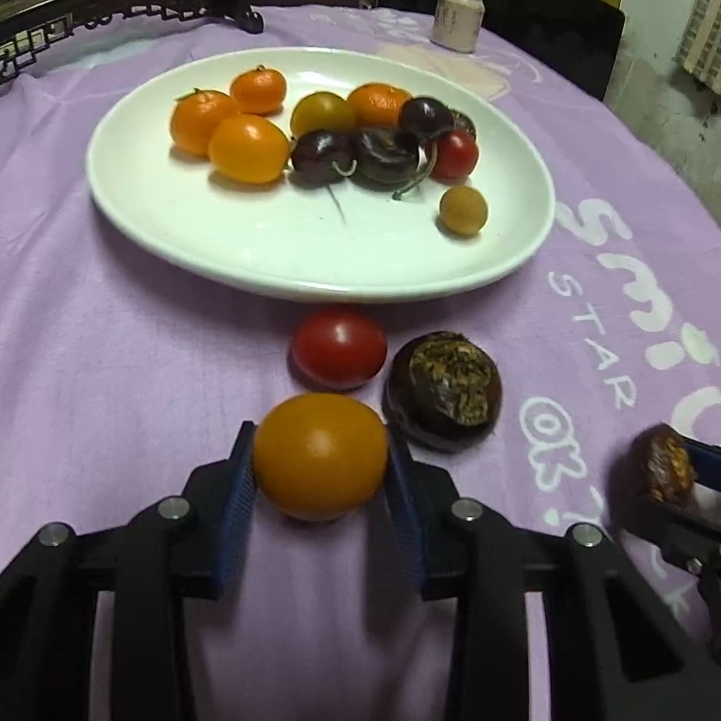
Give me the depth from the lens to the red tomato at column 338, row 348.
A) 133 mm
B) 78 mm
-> A) 133 mm
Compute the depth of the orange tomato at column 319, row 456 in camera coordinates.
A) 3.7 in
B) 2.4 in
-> A) 3.7 in
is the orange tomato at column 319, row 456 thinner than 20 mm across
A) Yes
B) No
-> B) No
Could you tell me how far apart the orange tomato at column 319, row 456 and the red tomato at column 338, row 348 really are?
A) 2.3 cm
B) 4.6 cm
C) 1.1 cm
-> B) 4.6 cm
